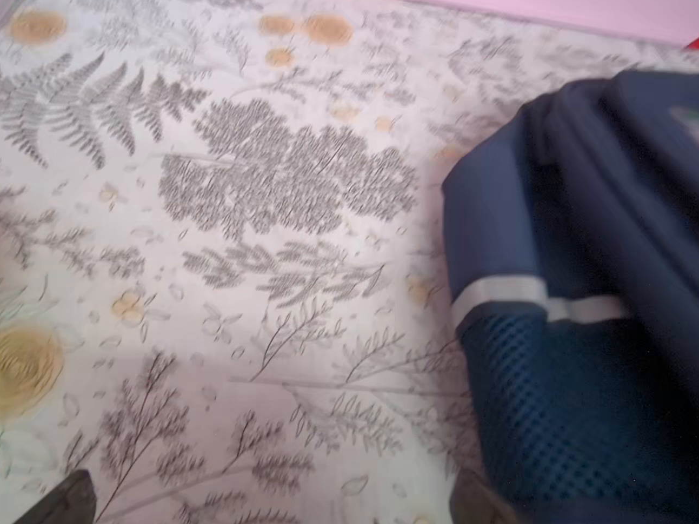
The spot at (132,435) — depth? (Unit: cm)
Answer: Depth: 12.7 centimetres.
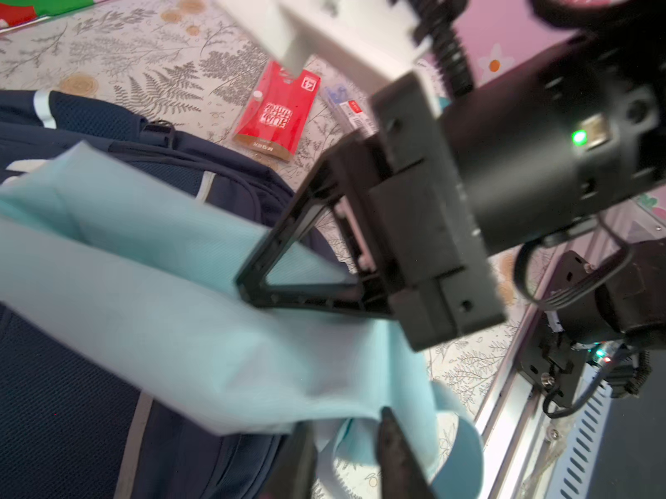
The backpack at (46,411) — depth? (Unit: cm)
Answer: Depth: 21.4 centimetres.
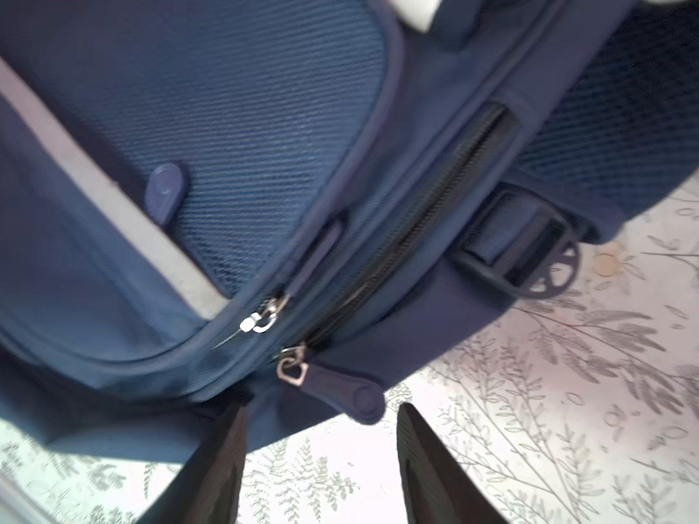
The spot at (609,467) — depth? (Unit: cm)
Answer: Depth: 15.2 centimetres.
